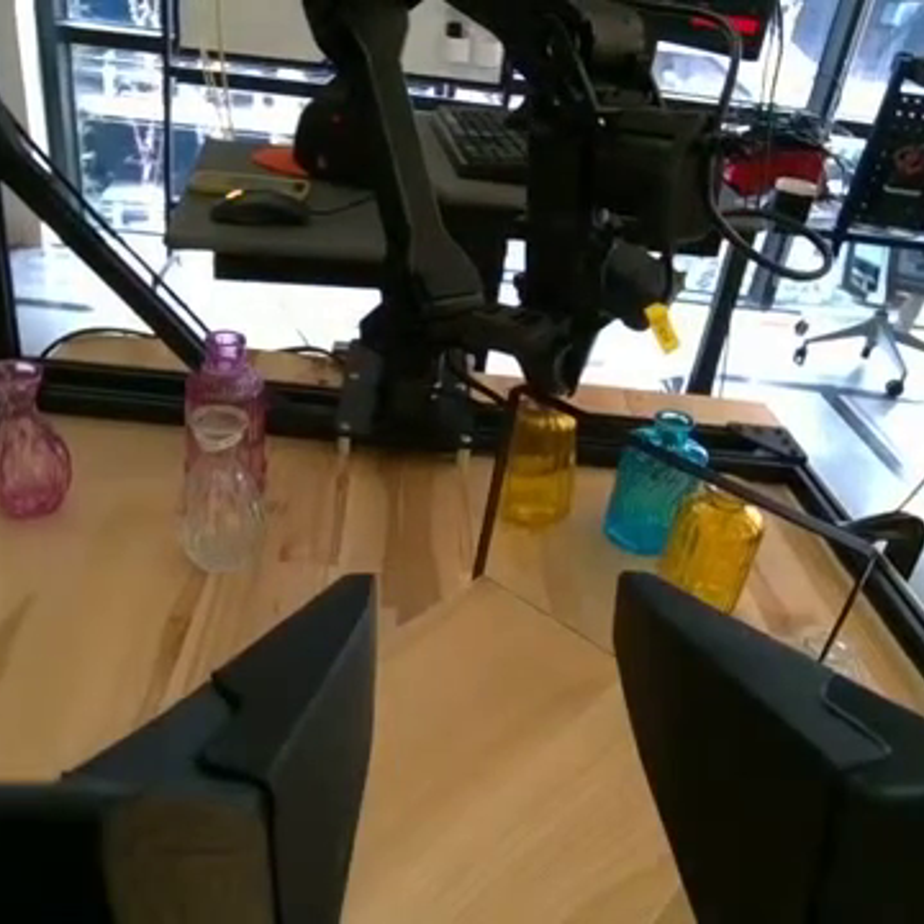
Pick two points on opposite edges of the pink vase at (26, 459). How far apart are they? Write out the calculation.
True size: about 11.4 cm
Edges: (26, 360), (26, 517)
Size in pixels = 517 - 360 = 157 px
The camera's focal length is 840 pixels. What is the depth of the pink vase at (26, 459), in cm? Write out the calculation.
Distance = focal length * true size / size in pixels = 840 * 11.4 / 157 = 61.0 cm
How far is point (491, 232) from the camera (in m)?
1.07
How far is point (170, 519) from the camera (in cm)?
62.9
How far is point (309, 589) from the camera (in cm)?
57.9
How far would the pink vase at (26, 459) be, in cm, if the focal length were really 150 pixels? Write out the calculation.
Distance = focal length * true size / size in pixels = 150 * 11.4 / 157 = 10.9 cm
